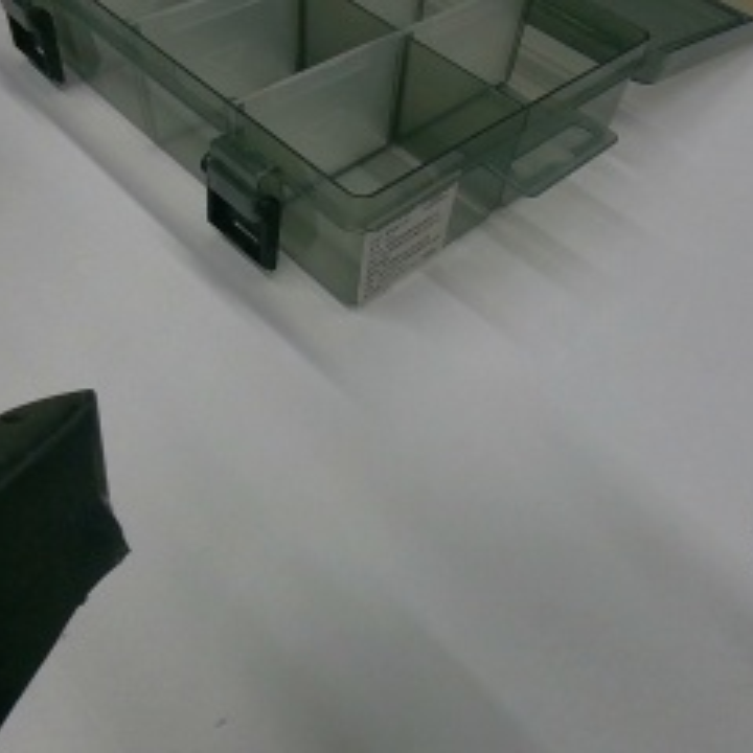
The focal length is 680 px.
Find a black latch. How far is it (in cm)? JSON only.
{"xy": [246, 208], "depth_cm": 18.0}
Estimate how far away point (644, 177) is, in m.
0.24
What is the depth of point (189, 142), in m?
0.21
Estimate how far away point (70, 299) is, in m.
0.19
